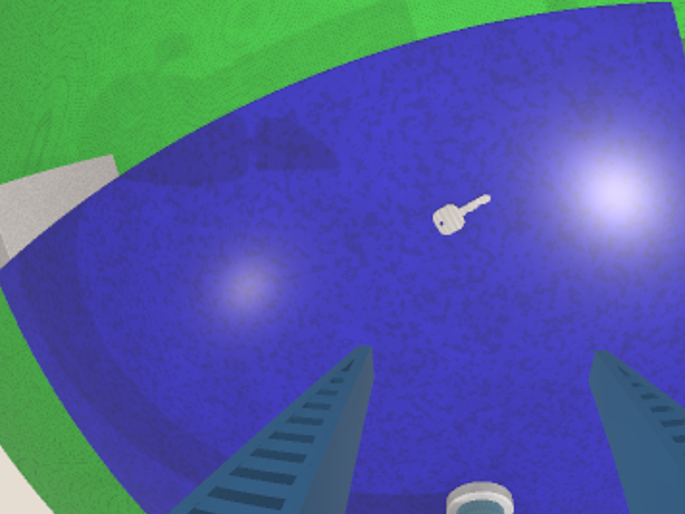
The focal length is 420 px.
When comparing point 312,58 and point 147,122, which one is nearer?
point 312,58

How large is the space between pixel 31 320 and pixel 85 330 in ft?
0.485

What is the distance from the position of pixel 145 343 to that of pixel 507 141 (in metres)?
0.475

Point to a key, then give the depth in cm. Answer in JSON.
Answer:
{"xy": [455, 214], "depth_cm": 35.2}

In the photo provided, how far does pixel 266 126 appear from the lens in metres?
0.371

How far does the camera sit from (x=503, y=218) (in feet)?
1.130

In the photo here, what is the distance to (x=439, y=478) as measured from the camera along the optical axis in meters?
0.459

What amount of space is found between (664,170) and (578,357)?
209 mm

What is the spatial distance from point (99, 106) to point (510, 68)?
1700 mm

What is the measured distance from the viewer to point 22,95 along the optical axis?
155.3cm

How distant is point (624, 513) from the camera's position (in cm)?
42.0

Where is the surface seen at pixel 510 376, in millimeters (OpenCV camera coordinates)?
(171, 123, 391)

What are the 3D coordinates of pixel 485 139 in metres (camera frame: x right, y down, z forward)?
(0.116, -0.101, 0.328)

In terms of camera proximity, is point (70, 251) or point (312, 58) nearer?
point (70, 251)

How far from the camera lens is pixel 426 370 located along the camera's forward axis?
41.1 centimetres

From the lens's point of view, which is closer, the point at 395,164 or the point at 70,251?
the point at 395,164

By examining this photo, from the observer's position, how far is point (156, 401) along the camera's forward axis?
1.733 feet

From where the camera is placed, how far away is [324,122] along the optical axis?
357mm
